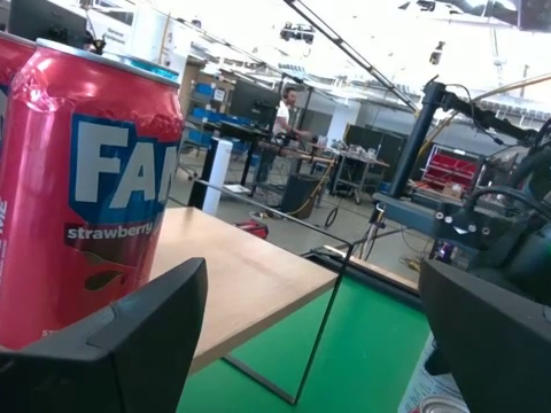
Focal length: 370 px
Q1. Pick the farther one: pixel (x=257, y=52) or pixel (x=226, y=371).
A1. Pixel (x=257, y=52)

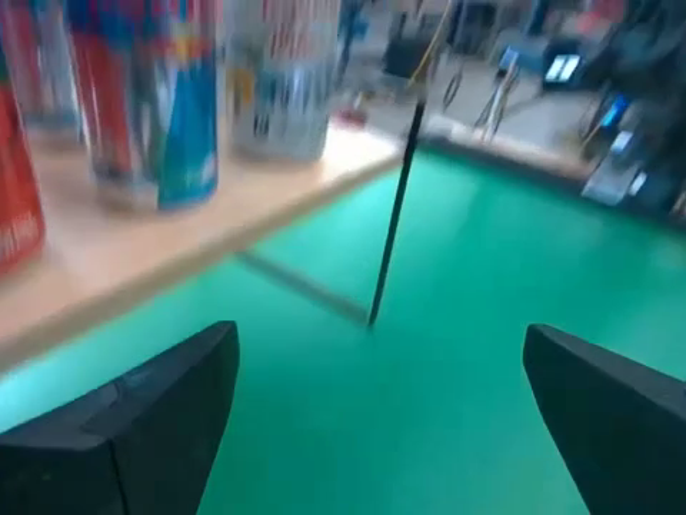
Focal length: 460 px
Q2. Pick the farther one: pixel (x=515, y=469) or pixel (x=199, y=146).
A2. Pixel (x=515, y=469)

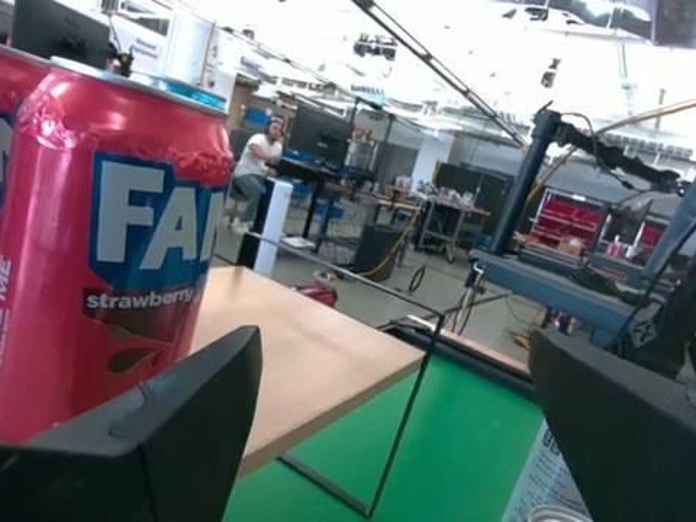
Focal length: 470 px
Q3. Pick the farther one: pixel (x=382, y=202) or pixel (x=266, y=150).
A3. Pixel (x=382, y=202)

